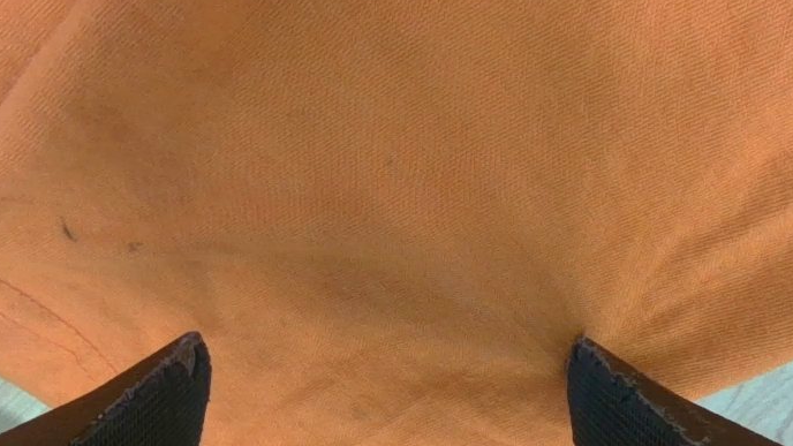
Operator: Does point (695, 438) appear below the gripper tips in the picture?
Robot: Yes.
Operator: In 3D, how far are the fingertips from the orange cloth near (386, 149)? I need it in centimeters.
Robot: 4.6 centimetres.
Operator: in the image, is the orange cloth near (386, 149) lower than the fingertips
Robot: No.
